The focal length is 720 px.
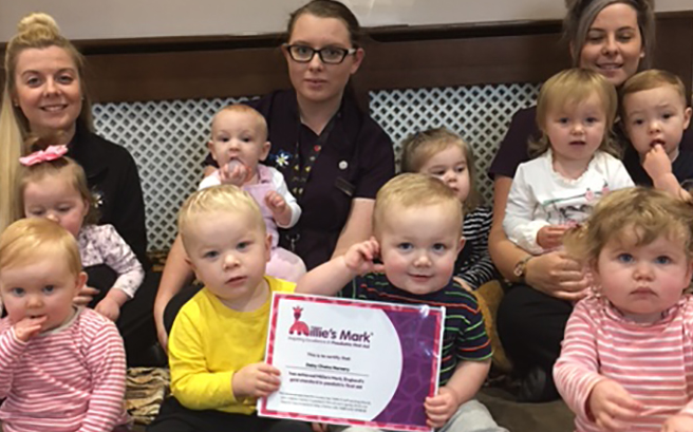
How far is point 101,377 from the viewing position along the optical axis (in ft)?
5.18

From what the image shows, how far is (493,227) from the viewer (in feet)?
7.28

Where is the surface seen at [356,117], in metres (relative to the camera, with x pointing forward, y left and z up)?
(2.31, -0.03, 0.32)

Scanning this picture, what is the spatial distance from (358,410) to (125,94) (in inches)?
64.4

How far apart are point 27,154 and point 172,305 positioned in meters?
0.62

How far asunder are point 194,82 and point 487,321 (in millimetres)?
1354

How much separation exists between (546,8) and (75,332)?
212cm

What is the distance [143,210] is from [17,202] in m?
0.42

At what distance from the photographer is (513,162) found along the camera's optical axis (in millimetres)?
2243

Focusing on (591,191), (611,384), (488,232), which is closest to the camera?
(611,384)

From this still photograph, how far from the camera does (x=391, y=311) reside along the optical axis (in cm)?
150

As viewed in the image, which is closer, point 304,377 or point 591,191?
point 304,377

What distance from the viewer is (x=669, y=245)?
135 cm

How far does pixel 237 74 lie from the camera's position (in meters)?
2.61

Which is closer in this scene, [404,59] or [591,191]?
[591,191]

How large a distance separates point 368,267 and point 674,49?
1.75 metres

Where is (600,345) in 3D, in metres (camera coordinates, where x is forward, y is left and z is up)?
(1.41, -0.50, -0.26)

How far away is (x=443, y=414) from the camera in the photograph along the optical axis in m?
1.48

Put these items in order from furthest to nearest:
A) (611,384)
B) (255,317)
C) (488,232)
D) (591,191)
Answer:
(488,232)
(591,191)
(255,317)
(611,384)

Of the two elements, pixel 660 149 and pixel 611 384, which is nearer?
pixel 611 384

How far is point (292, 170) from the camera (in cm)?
223

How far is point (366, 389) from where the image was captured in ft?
4.93

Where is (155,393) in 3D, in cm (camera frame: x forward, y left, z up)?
(187, 50, -46)
